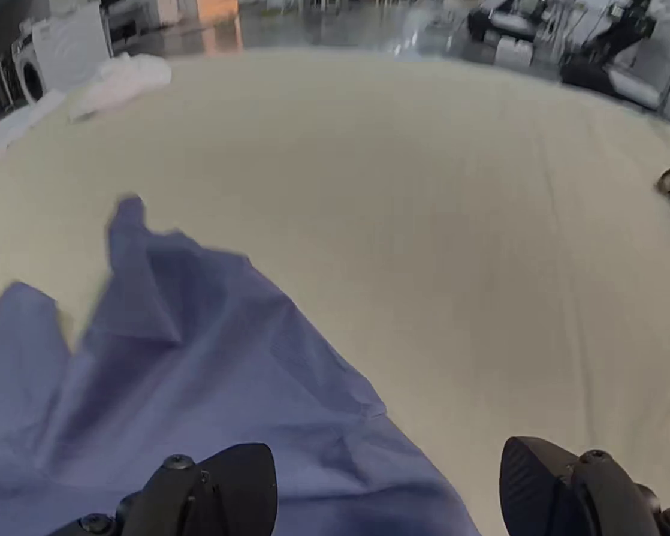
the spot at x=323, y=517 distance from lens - 14.3 cm.
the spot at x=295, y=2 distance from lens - 459.6 cm.
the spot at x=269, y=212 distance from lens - 25.8 cm.
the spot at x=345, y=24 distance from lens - 350.9 cm.
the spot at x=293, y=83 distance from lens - 47.7 cm.
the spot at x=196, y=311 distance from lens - 23.3 cm.
